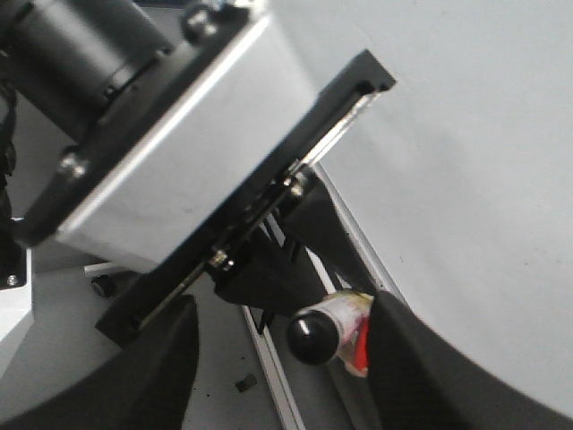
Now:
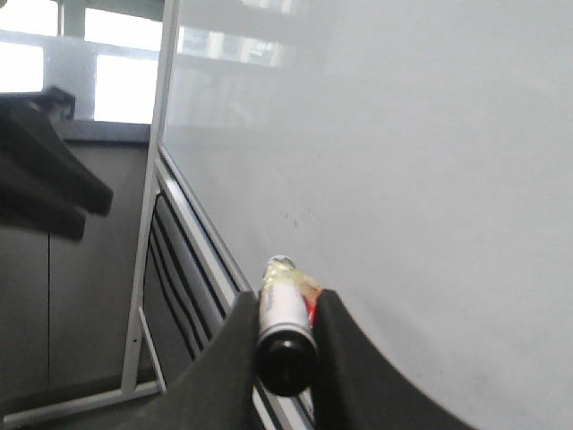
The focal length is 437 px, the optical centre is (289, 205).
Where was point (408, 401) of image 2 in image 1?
on the gripper
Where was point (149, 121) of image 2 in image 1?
out of view
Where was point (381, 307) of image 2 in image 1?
[479, 180]
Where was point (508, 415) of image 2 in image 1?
out of view
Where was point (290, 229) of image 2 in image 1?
hidden
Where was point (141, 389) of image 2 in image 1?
hidden
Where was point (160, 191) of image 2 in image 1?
hidden
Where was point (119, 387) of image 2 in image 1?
hidden
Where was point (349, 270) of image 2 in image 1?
[441, 136]
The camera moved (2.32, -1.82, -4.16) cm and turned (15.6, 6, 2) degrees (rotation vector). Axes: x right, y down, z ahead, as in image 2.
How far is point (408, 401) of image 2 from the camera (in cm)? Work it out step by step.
Match in image 1: it moves with the camera, so can't triangulate
Estimated depth ≈ 6.8 cm
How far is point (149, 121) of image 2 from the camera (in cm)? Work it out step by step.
Match in image 1: out of view, so can't triangulate
Estimated depth ≈ 92.1 cm
